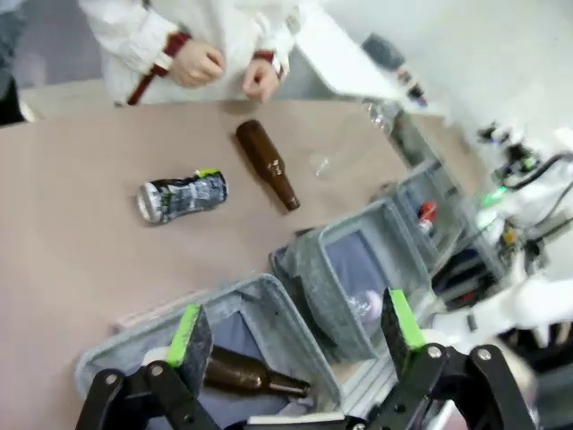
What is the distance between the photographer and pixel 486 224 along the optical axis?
65.08 inches

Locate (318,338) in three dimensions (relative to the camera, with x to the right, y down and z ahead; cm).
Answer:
(5.1, 19.1, 50.1)

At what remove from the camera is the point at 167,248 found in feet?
1.438

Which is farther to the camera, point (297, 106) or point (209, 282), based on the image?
point (297, 106)

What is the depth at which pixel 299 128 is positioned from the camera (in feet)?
2.544

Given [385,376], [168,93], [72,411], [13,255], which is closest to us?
[72,411]

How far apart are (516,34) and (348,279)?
3.313 meters

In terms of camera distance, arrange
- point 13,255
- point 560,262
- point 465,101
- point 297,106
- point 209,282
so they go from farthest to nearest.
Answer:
1. point 465,101
2. point 560,262
3. point 297,106
4. point 209,282
5. point 13,255

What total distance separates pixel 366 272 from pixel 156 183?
43.8cm

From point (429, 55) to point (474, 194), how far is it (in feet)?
6.552

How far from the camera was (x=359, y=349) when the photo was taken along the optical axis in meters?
0.446

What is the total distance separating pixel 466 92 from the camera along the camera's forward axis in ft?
9.213

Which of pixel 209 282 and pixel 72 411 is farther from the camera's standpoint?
pixel 209 282

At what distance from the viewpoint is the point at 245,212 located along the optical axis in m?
0.552

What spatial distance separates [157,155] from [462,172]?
190.5 cm

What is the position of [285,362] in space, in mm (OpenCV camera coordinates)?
(-2, 207, 441)

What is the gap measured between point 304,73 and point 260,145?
67.6 cm

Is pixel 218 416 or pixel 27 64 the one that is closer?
pixel 218 416

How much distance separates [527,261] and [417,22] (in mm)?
2437

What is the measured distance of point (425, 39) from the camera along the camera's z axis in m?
2.914

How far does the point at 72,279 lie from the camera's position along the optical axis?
0.339 m

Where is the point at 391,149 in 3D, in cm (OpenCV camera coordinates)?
(35.7, -24.1, 104.7)

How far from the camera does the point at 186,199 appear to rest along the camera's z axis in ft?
1.476
